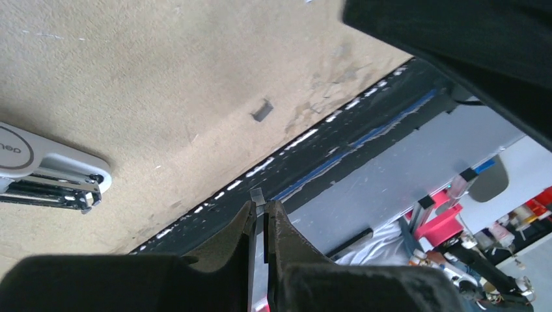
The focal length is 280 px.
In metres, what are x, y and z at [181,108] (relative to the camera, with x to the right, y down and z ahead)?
(-0.051, -0.026, 0.144)

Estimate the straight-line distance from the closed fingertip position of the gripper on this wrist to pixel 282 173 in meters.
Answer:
0.098

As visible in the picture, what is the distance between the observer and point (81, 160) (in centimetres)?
13.0

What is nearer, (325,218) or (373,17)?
(373,17)

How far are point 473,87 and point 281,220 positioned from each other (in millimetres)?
76

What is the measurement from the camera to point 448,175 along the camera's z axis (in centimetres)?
59.5

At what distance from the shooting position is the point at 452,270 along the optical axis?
0.790 m

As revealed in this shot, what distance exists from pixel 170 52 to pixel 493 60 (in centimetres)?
11.3

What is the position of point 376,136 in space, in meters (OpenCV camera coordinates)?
(0.092, -0.021, 0.267)

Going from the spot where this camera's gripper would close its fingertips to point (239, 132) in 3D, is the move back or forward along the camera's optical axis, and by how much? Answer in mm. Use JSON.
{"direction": "forward", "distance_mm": 33}

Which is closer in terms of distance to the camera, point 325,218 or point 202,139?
point 202,139

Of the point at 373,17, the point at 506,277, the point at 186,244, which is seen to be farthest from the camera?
the point at 506,277

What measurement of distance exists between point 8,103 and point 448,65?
0.150 meters

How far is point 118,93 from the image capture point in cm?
12.1

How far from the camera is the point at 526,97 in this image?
0.232ft

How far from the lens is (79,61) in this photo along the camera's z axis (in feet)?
0.343

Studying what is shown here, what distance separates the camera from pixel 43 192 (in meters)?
0.119

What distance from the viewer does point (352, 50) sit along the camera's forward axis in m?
0.173

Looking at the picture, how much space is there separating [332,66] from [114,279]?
0.555ft

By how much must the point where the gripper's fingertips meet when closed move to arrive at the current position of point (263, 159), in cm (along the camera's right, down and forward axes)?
(-0.5, -2.4, 7.1)

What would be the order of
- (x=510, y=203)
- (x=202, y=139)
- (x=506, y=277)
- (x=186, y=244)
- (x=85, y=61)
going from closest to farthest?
1. (x=85, y=61)
2. (x=202, y=139)
3. (x=186, y=244)
4. (x=506, y=277)
5. (x=510, y=203)

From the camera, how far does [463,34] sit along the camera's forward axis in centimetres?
6.5

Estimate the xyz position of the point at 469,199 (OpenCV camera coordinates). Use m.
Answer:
(1.513, 0.324, 2.213)

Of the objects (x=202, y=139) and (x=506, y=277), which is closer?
(x=202, y=139)

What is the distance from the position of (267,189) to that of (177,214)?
7.9 cm

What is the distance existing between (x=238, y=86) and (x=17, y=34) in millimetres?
88

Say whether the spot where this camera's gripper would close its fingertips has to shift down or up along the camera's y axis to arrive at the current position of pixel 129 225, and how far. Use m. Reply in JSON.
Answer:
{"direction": "down", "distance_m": 0.023}
